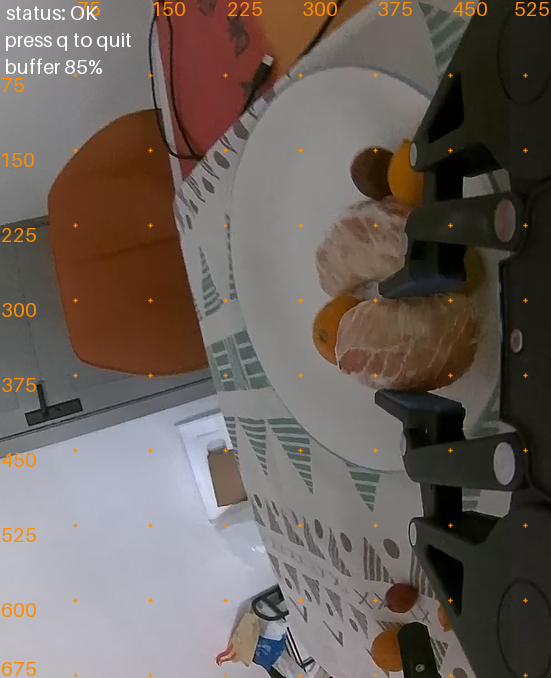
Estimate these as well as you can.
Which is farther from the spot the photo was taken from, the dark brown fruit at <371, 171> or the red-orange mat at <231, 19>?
red-orange mat

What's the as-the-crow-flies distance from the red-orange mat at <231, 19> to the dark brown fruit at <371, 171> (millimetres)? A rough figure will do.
250

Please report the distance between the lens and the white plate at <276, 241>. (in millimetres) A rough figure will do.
263

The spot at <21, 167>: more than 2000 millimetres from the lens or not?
nope

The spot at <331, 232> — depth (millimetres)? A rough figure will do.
209

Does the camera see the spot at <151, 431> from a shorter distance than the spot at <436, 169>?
nope

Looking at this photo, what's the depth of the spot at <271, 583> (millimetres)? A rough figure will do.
1744

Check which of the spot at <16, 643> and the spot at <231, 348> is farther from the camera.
spot at <16, 643>

